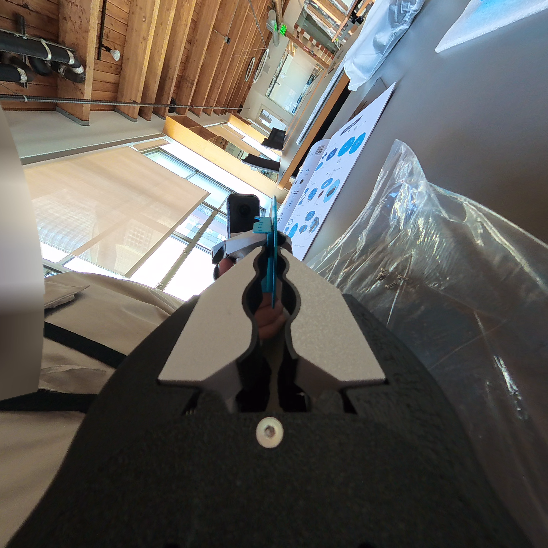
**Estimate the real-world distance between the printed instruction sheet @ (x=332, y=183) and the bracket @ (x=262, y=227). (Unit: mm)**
279 mm

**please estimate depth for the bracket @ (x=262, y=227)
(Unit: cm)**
15.4 cm

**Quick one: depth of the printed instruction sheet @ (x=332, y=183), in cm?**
38.3 cm

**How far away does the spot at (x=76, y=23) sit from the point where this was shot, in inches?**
99.3 in

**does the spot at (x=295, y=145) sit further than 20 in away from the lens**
yes

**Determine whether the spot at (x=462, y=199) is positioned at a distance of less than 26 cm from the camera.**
yes

